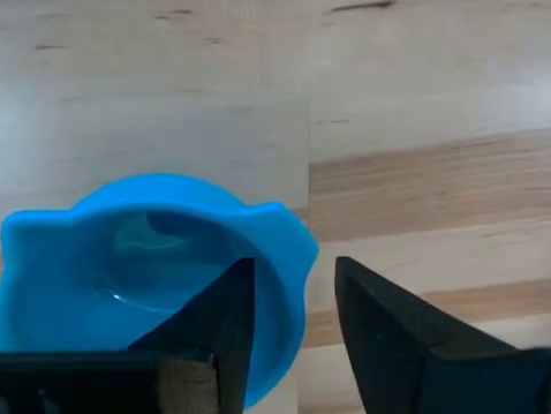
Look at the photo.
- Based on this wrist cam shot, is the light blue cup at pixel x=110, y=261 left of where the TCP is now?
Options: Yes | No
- Yes
